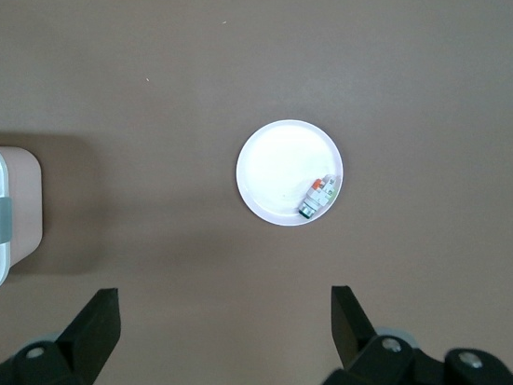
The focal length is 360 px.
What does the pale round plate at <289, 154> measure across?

18.5 centimetres

